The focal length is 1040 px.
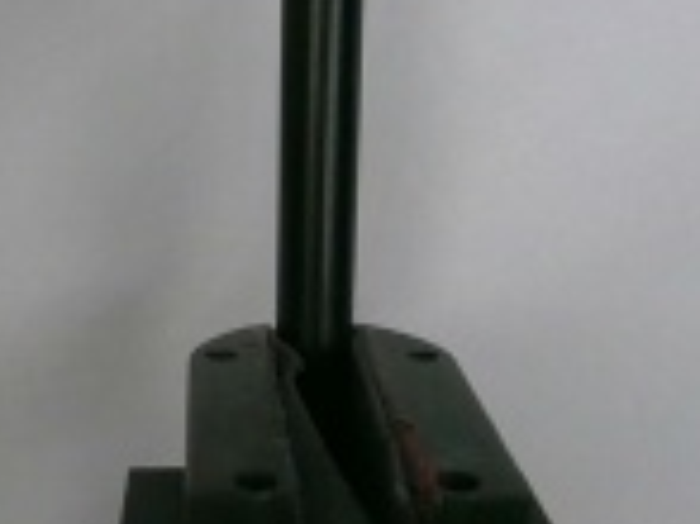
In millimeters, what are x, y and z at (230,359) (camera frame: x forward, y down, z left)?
(95, 9, 11)

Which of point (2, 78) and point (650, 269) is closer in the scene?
point (2, 78)

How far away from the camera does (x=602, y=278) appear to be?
0.454 feet

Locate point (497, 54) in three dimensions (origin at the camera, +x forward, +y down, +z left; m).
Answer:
(0.134, -0.025, -0.017)

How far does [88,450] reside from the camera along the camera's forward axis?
0.403 feet

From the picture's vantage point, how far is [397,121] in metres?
0.131

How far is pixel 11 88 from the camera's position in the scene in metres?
0.120

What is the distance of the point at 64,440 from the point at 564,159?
0.072 m

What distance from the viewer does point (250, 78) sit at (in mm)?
127

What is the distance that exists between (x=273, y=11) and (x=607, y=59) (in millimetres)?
42

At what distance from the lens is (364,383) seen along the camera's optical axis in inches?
3.54

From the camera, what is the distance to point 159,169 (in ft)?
0.408

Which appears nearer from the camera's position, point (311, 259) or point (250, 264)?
point (311, 259)

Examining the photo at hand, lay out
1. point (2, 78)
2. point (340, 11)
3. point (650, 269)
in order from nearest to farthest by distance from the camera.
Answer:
point (340, 11), point (2, 78), point (650, 269)

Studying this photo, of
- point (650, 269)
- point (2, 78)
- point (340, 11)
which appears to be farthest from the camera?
point (650, 269)

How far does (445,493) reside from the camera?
2.95 inches

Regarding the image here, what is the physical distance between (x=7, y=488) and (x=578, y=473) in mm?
74

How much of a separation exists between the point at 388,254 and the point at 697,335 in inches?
1.70

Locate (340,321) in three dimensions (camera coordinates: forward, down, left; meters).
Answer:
(0.092, 0.005, 0.001)

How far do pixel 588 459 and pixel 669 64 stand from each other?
0.168 feet

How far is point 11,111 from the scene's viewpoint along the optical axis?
0.394 ft

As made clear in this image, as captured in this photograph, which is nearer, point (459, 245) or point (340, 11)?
point (340, 11)

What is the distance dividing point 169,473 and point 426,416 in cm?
2.3
